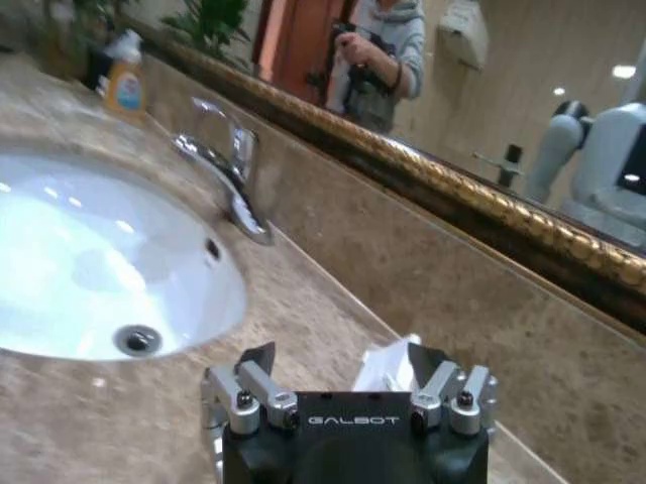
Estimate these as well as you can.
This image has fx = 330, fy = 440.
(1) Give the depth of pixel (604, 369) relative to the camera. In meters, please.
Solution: 0.305 m
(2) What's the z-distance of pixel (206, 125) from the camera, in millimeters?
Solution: 828 mm
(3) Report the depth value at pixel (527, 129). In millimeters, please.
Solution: 2173 mm
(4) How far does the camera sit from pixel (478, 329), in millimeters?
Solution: 378 mm
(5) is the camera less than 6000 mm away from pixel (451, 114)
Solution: yes
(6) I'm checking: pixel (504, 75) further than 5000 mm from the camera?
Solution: no
